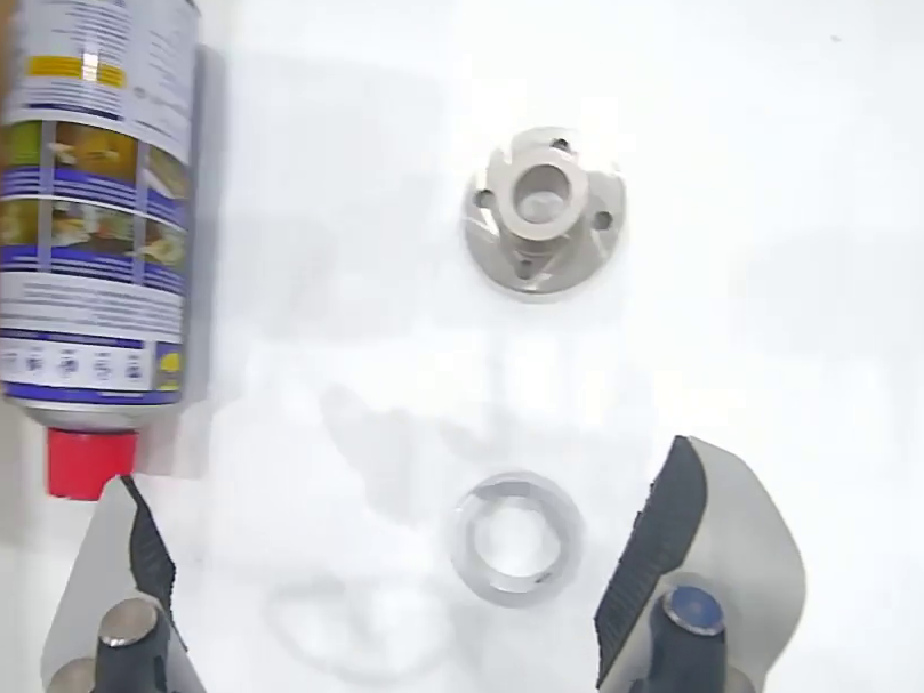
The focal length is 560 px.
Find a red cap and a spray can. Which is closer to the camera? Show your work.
Red cap: at (82, 465), depth ≈ 21.6 cm
Spray can: at (102, 47), depth ≈ 17.8 cm
Compare the depths: 17.8 < 21.6
Closer: spray can
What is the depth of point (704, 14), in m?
0.18
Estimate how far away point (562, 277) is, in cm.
20.3
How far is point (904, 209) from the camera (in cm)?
17.4
